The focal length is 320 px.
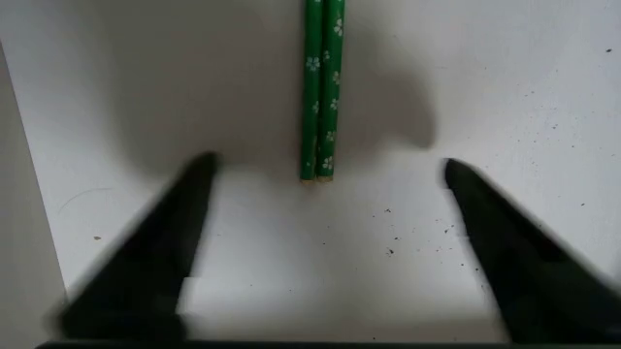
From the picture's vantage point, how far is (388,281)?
0.176 meters

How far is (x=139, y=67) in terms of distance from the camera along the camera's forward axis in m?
0.111

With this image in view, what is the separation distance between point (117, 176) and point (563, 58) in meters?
0.193

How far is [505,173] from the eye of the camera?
6.29 inches

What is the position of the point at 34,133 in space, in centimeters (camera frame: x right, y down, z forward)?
(-9.6, -1.4, 11.0)

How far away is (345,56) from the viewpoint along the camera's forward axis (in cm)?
12.3

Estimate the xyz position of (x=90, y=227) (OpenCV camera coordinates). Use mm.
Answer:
(-88, 22, 127)

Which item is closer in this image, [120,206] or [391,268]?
[120,206]

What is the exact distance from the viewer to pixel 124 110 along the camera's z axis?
0.115 metres

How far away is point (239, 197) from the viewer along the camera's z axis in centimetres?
14.0

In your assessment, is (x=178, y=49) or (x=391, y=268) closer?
(x=178, y=49)

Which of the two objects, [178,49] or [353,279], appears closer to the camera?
[178,49]

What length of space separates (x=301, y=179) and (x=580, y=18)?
134mm

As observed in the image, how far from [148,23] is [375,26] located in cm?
8.2

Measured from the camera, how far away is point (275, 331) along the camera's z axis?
173 millimetres

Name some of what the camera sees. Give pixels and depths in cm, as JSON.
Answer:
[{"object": "drawer floor", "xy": [543, 87], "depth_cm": 14.3}]

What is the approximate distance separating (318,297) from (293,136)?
92mm

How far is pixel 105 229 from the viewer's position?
129 mm
